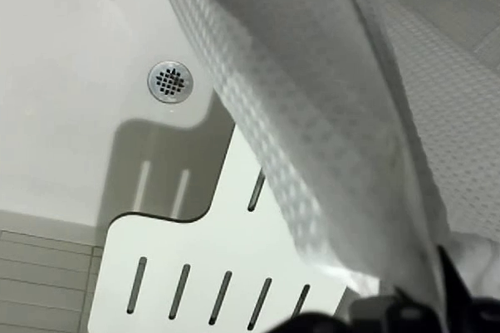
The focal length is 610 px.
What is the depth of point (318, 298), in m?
1.370
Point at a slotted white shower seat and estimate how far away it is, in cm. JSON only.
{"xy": [204, 280], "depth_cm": 128.8}
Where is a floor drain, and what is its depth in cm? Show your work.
Location: (168, 78)
Edge pixels: (148, 82), (192, 82)
Size in the image = 192 − 148 = 44 px
Actual size ≈ 11.0 cm
Depth = focal length × actual size ÷ size in the image = 610 × 11.0 ÷ 44 = 152.5 cm
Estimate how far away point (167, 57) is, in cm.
152.0
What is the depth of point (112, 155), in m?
1.622
